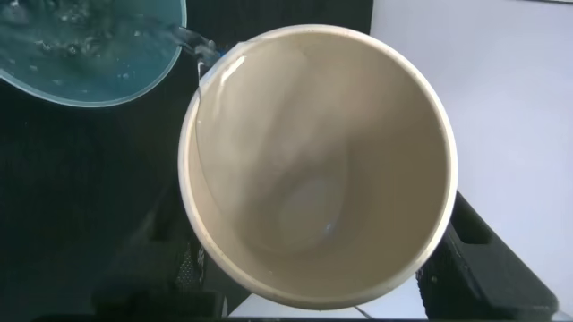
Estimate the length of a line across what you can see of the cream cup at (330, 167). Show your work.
Physical span ≈ 7.1 cm
Endpoints: (179, 167), (457, 167)
Span in pixels = 457 − 179 = 278 px
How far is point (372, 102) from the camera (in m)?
0.10
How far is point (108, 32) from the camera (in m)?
0.16
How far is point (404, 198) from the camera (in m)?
0.09
